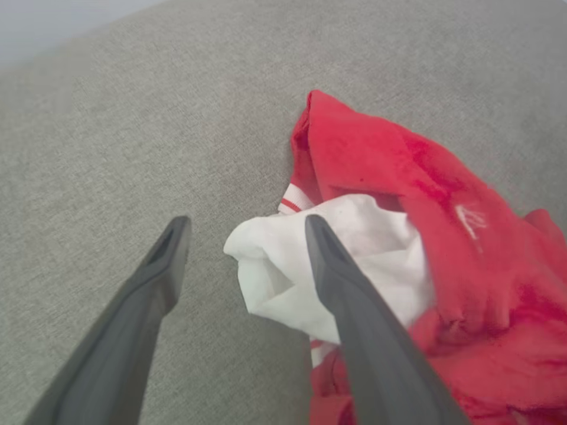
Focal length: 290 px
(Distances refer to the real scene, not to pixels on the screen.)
Question: Distance of the spot at pixel (496, 172) relative to the spot at pixel (144, 283)?
Answer: Roughly 25.4 cm in a straight line.

Question: How far is the spot at pixel (161, 137) from the spot at pixel (534, 20)?
Answer: About 43.2 cm apart.

Question: Nearer to camera: the spot at pixel (423, 110), or the spot at pixel (534, 20)?
Answer: The spot at pixel (423, 110) is closest.

